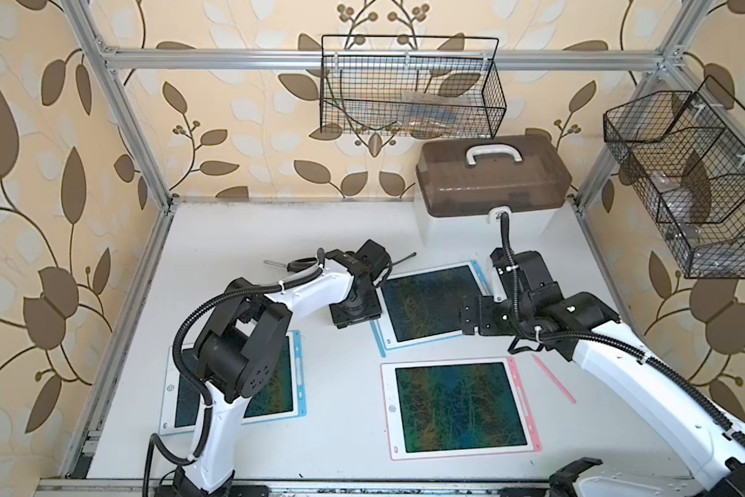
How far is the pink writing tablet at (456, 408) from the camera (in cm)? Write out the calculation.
True span: about 29.1 cm
Edges: (383, 412), (529, 404)
Span in the image = sqrt((529 - 383)^2 + (412 - 404)^2) = 146 px
Focal length: about 440 px
Depth = focal length * true span / span in the image = 440 * 29.1 / 146 = 87.7 cm
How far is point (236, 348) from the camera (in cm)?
55.0
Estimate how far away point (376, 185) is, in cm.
123.6
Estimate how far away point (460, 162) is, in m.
1.018
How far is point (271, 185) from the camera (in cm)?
123.7
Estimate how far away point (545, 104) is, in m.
1.034
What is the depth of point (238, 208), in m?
1.221
